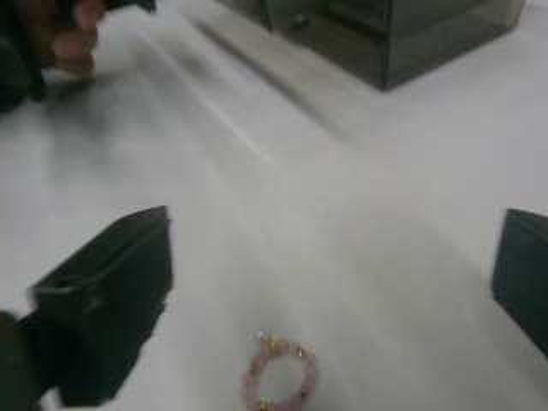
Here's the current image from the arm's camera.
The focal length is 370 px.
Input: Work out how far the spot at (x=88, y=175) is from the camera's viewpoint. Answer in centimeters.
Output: approximately 23.5 cm
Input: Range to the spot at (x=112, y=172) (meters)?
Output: approximately 0.234 m
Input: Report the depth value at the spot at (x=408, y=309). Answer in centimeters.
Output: approximately 14.6 cm
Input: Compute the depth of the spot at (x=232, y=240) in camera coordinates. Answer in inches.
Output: approximately 7.2 in
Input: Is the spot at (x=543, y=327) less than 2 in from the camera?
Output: no
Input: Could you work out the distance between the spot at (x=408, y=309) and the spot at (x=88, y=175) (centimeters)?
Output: approximately 19.9 cm
